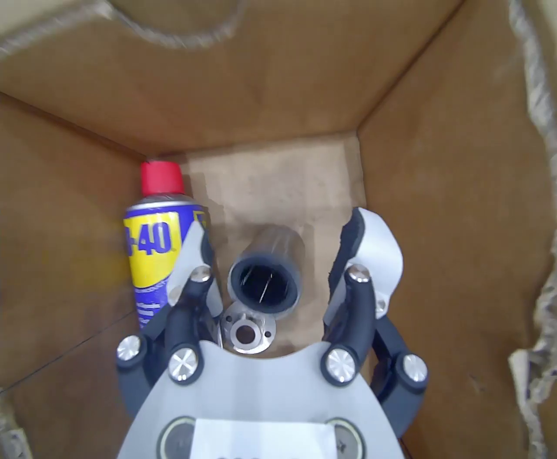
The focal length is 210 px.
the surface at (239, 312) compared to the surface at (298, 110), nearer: The surface at (298, 110).
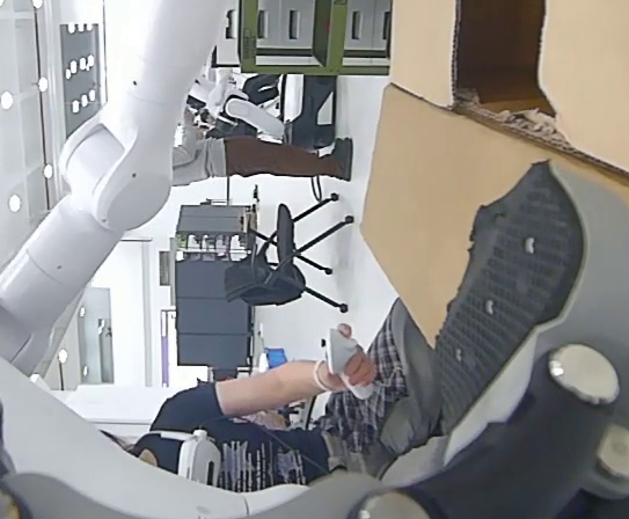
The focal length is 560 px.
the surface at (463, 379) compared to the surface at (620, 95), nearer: The surface at (463, 379).
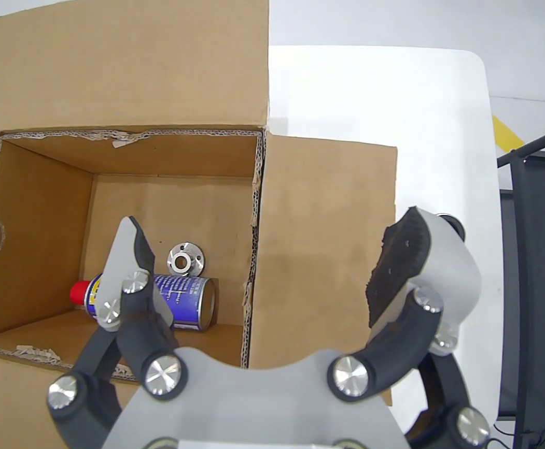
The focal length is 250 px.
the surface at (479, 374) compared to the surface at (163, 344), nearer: The surface at (163, 344).
